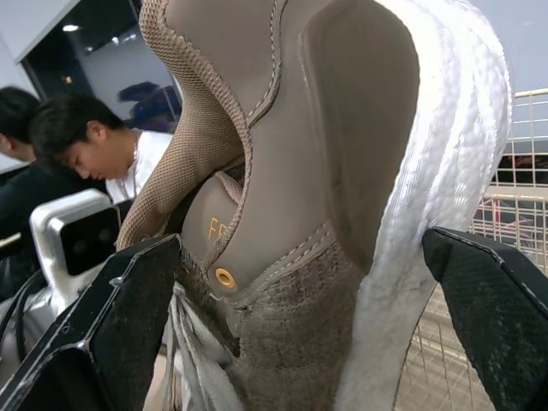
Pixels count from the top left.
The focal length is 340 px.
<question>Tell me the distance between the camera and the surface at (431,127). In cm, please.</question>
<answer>8.9</answer>
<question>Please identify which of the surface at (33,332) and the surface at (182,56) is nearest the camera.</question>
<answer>surface at (182,56)</answer>
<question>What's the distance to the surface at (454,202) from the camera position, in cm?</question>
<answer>9.7</answer>
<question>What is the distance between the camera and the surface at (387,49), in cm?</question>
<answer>8.2</answer>
